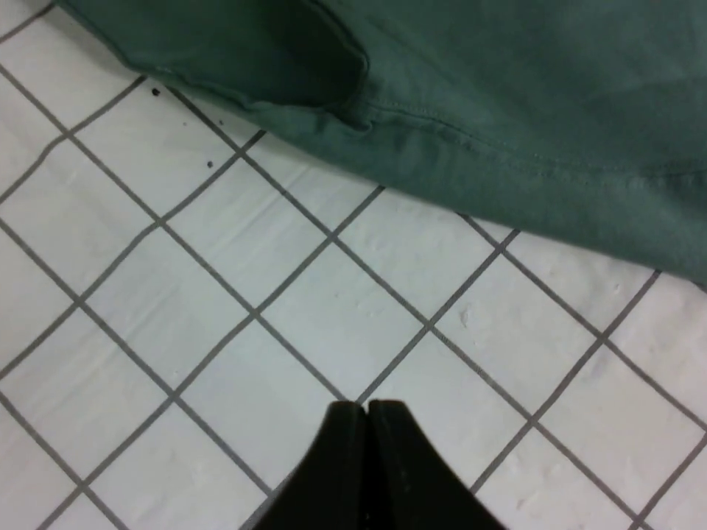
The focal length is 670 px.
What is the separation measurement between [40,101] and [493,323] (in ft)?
0.63

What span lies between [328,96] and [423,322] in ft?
0.30

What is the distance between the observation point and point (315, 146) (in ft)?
0.80

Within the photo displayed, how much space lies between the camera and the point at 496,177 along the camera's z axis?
25.3 centimetres

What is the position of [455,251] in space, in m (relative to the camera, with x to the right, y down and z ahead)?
(0.039, -0.005, 0.254)

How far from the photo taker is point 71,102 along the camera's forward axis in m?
0.26

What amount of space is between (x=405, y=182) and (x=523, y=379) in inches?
3.34

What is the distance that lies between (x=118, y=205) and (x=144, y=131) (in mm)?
31

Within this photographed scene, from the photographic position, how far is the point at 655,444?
0.24 meters

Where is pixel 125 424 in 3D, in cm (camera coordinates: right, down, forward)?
(-8.0, 5.6, 23.3)

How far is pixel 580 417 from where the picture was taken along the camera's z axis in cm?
24.2

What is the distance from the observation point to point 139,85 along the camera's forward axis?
0.863 feet

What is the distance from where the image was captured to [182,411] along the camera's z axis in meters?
0.23

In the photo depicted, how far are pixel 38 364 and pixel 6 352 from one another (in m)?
0.01

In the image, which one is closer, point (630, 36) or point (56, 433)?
point (56, 433)

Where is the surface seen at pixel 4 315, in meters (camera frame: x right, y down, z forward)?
(-0.125, 0.018, 0.239)

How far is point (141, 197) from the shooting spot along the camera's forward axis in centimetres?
25.2

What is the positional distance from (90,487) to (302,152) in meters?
0.14

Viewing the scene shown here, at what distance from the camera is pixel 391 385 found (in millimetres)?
242
